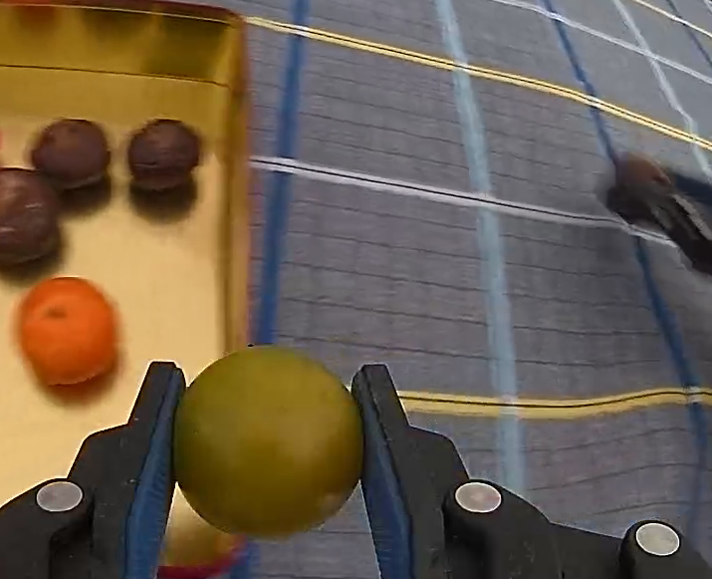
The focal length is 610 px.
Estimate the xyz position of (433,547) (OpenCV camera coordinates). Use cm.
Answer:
(1.1, 3.4, 7.5)

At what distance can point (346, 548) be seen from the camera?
0.669ft

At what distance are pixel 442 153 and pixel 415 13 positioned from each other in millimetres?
134

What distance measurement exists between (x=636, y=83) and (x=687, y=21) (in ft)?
0.77

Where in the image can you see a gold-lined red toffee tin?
[84, 35]

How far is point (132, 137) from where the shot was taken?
24.4 cm

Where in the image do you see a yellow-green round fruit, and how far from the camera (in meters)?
[268, 448], 0.098 meters

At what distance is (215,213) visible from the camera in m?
0.26

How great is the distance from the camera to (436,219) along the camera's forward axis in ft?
0.96

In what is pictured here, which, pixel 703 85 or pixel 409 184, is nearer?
pixel 409 184

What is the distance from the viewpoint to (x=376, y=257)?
0.27 metres

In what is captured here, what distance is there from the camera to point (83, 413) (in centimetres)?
20.0

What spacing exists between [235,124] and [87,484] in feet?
0.66

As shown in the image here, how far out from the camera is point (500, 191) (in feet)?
1.04

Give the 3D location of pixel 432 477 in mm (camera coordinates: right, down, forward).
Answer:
(12, 28, 87)

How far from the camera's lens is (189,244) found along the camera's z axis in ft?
0.81

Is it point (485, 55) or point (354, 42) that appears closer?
point (354, 42)

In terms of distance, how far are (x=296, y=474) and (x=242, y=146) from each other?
0.16 metres

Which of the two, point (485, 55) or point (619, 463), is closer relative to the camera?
point (619, 463)
